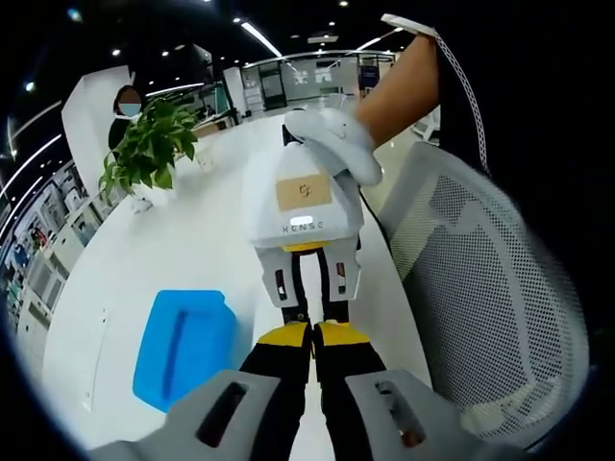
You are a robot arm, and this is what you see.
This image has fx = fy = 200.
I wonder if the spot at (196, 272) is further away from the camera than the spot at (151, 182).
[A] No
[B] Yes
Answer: A
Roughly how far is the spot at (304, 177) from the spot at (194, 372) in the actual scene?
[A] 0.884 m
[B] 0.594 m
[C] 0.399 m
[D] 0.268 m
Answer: D
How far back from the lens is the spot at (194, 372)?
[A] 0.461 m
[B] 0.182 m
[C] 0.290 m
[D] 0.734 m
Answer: B
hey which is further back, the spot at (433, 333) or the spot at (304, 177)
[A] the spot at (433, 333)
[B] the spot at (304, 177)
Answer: A
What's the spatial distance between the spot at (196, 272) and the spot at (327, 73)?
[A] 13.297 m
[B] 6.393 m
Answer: B
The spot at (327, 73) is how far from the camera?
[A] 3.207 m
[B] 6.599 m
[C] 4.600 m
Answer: C
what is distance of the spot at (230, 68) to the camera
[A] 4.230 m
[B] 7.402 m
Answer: A
